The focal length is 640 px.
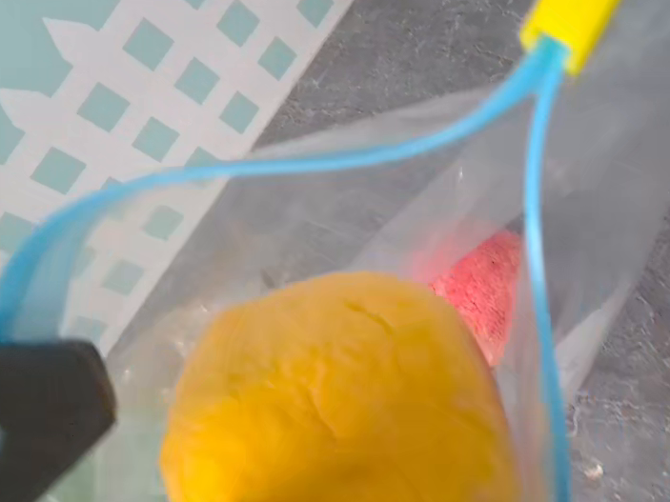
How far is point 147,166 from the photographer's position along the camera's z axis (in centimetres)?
62.1

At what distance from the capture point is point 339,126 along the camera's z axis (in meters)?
0.520

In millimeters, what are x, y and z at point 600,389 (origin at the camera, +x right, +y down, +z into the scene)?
(142, 69, 319)

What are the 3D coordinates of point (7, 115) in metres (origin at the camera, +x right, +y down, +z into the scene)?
(-0.236, -0.095, 0.548)

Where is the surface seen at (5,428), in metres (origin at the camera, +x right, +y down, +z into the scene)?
(-0.050, 0.026, 0.115)

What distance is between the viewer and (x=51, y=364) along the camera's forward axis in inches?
4.64

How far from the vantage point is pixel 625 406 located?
308mm

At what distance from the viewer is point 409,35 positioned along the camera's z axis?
50.7 cm

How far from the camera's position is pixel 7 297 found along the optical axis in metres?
0.120

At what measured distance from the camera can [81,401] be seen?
0.392 feet

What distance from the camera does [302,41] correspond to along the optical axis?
64.2cm

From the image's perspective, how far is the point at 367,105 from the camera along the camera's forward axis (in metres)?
0.509
